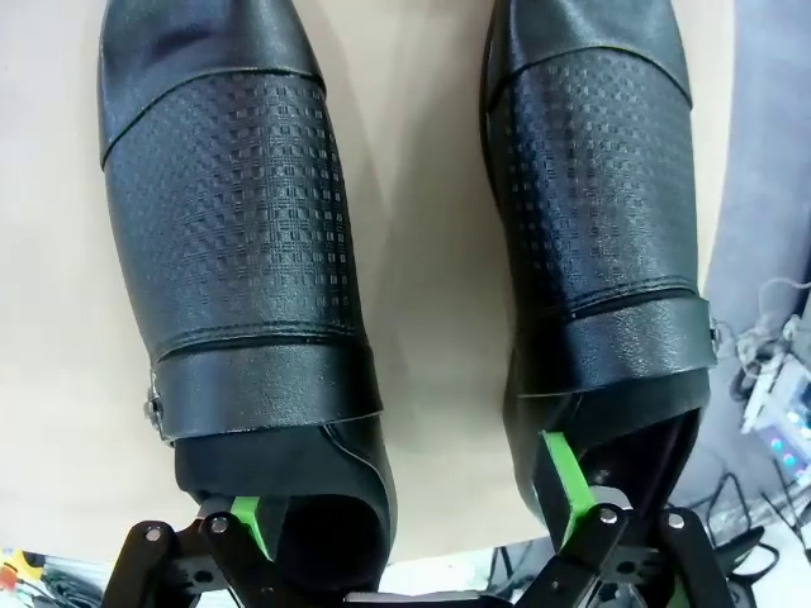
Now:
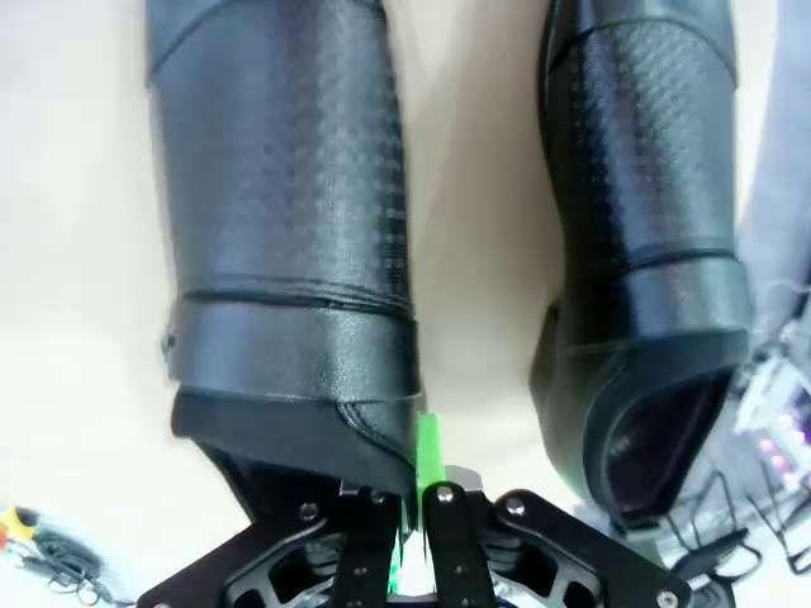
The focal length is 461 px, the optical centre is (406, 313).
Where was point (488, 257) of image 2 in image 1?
[445, 302]
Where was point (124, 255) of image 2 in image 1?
[98, 318]
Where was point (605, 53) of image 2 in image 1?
[535, 94]
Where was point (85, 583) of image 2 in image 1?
out of view
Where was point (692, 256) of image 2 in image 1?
[640, 299]
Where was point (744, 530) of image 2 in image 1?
[759, 527]
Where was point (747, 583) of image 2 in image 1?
[765, 580]
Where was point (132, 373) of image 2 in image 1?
[117, 425]
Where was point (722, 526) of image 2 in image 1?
[737, 525]
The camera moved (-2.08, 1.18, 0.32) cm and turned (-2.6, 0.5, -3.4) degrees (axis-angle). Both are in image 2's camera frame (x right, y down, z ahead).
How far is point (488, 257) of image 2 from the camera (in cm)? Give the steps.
Same point in image 1: (445, 302)
Lens distortion: small
Corrected for the turn = (445, 302) rotated by (2.6, -0.5, 3.4) degrees = (442, 283)
Parallax in x = 442 − 488 = -46 px
Pixels from centre = 442 − 406 = 36 px
Depth = (focal length × move right − pixels from centre × move ahead) ÷ parallax = (461 × (-2.08) − 36 × 0.32) ÷ (-46) = (-958.88 − 11.52) ÷ (-46) = -970.4 ÷ (-46) = 21.1 cm
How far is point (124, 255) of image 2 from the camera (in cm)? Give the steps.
Same point in image 1: (98, 318)
Lens distortion: too large to triangulate
Estimated depth ≈ 18.5 cm
